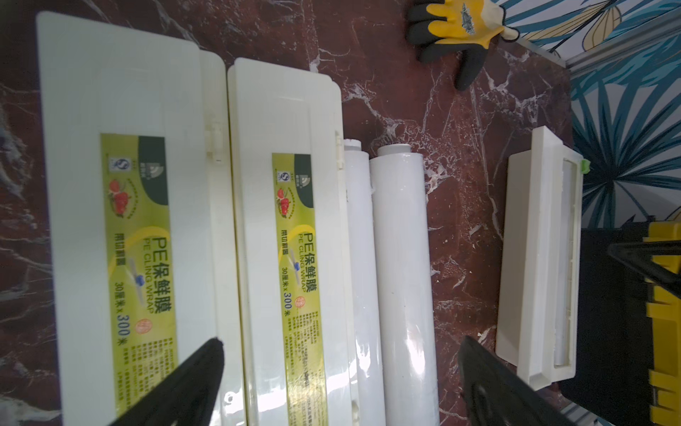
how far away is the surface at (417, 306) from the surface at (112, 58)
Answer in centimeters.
about 30.9 cm
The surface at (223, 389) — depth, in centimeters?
about 15.7 cm
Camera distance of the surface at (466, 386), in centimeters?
about 8.9 cm
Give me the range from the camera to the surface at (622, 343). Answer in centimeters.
about 41.6 cm
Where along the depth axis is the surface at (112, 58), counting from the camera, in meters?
about 0.135 m
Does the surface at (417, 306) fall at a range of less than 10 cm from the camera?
no
